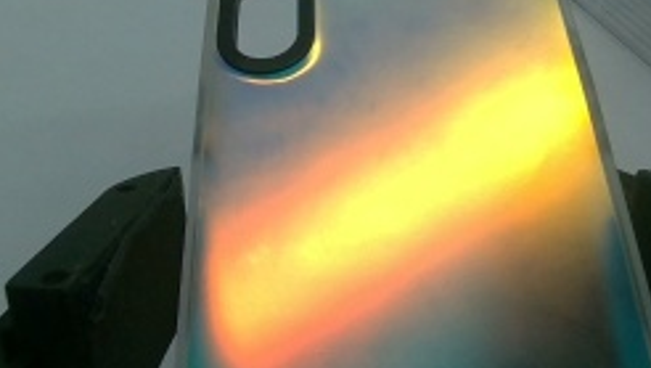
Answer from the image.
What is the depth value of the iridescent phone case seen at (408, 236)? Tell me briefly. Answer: The depth is 8.1 centimetres.
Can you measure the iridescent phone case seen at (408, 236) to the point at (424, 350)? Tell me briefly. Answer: ~1.6 centimetres
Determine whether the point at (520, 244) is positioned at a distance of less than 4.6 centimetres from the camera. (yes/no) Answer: no
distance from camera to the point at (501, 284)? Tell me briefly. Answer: Estimated at 7.8 centimetres.
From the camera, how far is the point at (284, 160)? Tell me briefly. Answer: Looks like 8.7 centimetres.
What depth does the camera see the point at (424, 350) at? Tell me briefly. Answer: The depth is 7.5 centimetres.
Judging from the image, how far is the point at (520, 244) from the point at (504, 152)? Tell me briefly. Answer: Somewhere around 1.5 centimetres.
